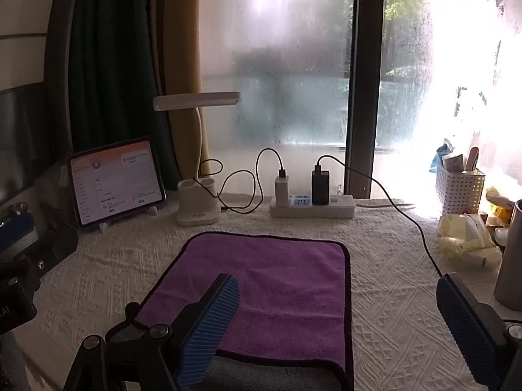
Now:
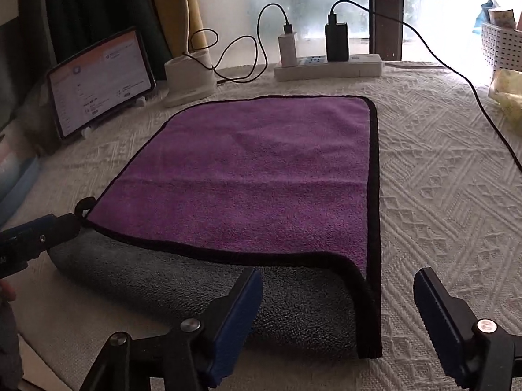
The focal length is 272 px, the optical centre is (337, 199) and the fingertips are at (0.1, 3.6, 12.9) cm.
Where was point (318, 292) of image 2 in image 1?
[319, 379]
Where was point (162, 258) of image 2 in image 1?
[220, 360]
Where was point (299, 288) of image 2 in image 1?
[308, 377]
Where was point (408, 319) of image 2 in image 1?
out of view
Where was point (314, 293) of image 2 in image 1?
[317, 379]
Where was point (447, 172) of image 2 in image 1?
[395, 306]
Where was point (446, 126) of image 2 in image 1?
[398, 267]
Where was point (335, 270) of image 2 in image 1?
[328, 368]
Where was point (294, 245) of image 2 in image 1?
[303, 355]
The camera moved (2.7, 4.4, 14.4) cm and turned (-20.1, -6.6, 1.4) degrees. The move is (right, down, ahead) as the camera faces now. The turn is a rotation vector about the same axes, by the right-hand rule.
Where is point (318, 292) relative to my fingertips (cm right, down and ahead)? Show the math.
Match in image 1: (319, 379)
Lens distortion: too large to triangulate
Depth: about 13.9 cm
Right of the camera: about -1.0 cm
Down from the camera: about 5.0 cm
From the fingertips = (right, down, depth) - fingertips = (-1.0, 5.0, 13.9) - (0.1, 3.6, 12.9) = (-1.1, 1.4, 1.0) cm
Is that point where the fingertips would close? maybe
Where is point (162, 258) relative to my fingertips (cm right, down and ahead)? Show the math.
Match in image 1: (220, 360)
Lens distortion: significant, but it mostly cancels in the depth
Corrected for the turn = (220, 360) rotated by (20.1, 6.6, -1.4) degrees = (270, 248)
Disparity in x = 270 - 162 = 108 px
Pixels from centre = 270 - 337 = -67 px
Depth = (focal length * move right - pixels from centre * move ahead) / disparity = (272 * 2.7 - (-67) * 14.4) / 108 = (734.4 - (-964.8)) / 108 = 1699.2 / 108 = 15.7 cm
Right of the camera: about -12.2 cm
Down from the camera: about 4.1 cm
From the fingertips = (right, down, depth) - fingertips = (-12.2, 4.1, 15.7) - (0.1, 3.6, 12.9) = (-12.3, 0.5, 2.8) cm
Is that point where the fingertips would close? no
